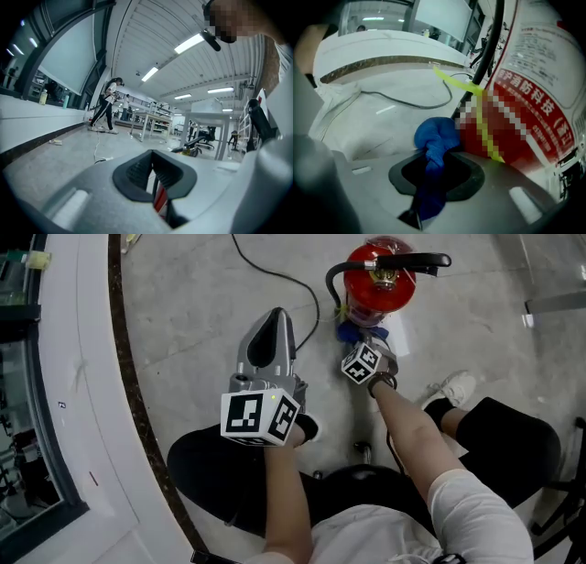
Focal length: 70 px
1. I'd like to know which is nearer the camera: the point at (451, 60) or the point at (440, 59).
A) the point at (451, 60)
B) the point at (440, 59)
B) the point at (440, 59)
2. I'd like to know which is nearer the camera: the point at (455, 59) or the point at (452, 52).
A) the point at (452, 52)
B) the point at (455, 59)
A) the point at (452, 52)
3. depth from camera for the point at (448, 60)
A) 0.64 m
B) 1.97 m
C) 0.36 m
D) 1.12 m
D) 1.12 m
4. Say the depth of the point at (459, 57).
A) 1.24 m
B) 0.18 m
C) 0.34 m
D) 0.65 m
A) 1.24 m
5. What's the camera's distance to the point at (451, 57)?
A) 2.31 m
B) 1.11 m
B) 1.11 m
